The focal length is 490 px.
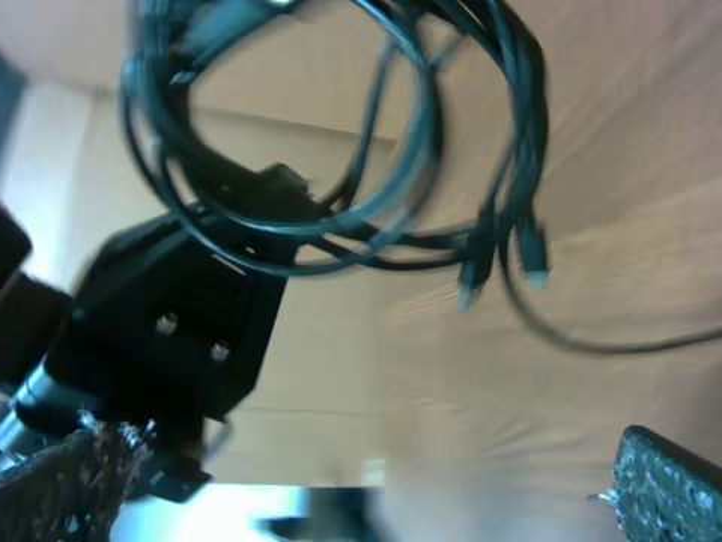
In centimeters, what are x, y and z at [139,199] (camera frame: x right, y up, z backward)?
(-48.3, 15.6, -108.2)

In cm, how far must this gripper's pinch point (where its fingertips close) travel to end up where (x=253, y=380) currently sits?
9.0

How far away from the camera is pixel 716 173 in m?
0.272

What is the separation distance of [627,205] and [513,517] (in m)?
0.314

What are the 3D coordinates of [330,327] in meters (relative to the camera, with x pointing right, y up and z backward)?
(-0.065, -0.122, -1.060)

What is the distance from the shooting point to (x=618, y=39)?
1.194 feet

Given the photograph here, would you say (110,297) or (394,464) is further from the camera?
(394,464)

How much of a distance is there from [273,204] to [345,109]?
2.978 feet

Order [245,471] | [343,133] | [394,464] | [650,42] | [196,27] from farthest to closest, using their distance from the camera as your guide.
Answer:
[343,133]
[245,471]
[394,464]
[650,42]
[196,27]

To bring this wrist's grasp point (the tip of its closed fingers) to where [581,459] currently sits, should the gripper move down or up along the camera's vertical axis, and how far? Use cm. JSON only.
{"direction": "down", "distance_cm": 11.3}

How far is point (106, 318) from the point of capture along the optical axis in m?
0.150

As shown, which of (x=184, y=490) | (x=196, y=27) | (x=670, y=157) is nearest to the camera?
(x=196, y=27)

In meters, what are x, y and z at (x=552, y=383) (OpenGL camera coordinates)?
(0.167, -0.098, -0.419)

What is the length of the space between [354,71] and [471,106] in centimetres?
30.9

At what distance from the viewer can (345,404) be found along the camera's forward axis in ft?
3.377

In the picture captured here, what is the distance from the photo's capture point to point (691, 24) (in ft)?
0.974

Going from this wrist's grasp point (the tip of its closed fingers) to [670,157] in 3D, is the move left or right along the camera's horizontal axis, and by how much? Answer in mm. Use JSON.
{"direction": "right", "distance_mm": 197}

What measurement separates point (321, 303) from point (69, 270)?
1.732ft

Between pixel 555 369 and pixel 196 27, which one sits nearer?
pixel 196 27

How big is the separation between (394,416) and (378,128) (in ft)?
2.011

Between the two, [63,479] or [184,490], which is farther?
[184,490]

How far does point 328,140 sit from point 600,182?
2.791 feet

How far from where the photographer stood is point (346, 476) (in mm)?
999

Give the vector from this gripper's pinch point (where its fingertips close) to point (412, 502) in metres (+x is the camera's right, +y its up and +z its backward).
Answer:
(0.079, -0.331, -0.673)

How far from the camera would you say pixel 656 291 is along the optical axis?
0.310 meters

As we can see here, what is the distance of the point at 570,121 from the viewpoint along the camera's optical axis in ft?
1.375

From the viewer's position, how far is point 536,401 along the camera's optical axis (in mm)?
441
